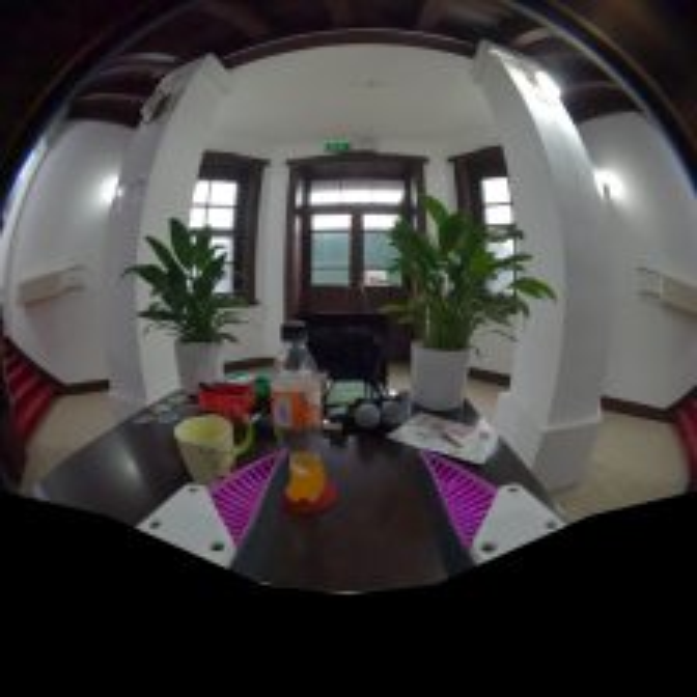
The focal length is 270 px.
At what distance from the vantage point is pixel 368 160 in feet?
10.019

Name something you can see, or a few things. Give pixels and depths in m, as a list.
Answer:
- worktop (359,546): 0.258 m

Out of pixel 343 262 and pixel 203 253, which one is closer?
pixel 203 253

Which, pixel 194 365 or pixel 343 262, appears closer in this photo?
pixel 194 365

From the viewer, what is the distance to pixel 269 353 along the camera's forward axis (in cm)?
364.0

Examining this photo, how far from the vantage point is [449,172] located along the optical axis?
9.856 feet

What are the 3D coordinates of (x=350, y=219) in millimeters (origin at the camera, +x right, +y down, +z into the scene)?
(-3, -1823, 3592)

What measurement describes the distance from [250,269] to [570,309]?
354.2cm

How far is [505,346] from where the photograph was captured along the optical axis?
2.852 meters

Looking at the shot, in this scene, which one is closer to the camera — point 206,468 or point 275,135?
point 206,468

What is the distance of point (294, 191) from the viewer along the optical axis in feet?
10.517

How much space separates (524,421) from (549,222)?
3.307 feet

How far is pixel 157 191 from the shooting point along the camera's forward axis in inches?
40.79

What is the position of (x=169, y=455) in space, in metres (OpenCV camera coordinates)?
(-0.343, 0.207, 0.399)

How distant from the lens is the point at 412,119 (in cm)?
237.1

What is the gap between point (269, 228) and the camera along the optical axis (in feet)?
10.899

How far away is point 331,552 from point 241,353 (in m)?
3.501

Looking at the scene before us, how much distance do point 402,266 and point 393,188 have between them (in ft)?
11.620
